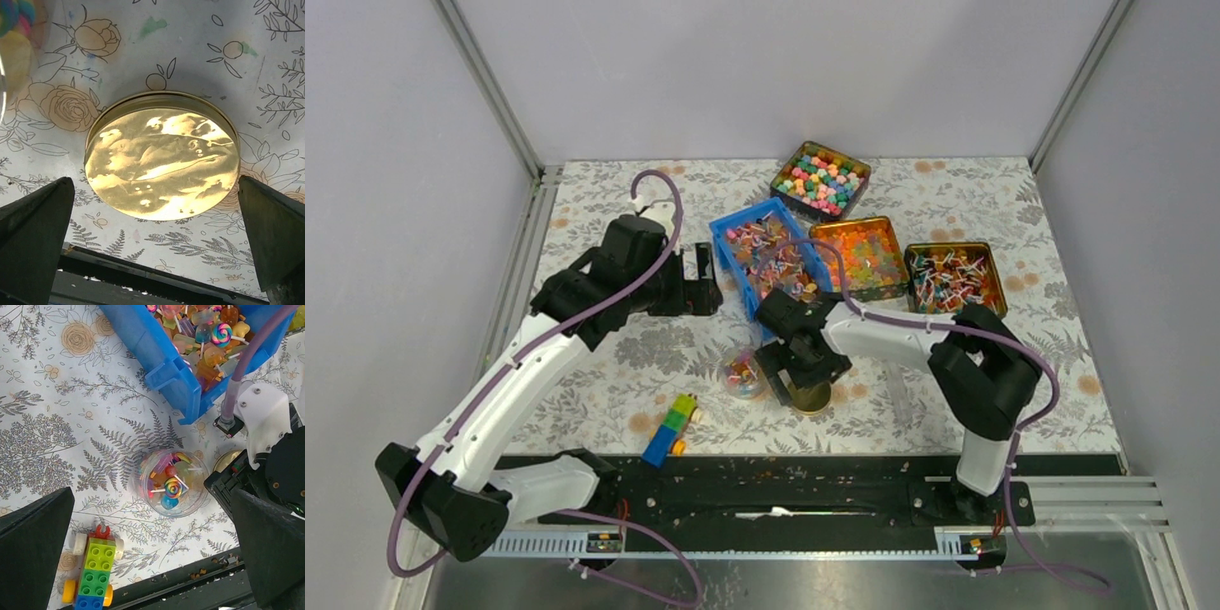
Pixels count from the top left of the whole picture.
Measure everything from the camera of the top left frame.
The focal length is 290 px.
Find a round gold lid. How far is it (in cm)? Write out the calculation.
Position in the image: (162, 154)
Edge pixels: (86, 155), (239, 155)
Span in pixels = 239 - 86 = 153 px
Actual span ≈ 7.2 cm
Depth = focal length * actual span / span in pixels = 290 * 7.2 / 153 = 13.6 cm
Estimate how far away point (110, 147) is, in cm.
13.4
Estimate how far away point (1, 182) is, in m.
0.178
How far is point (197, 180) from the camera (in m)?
0.144
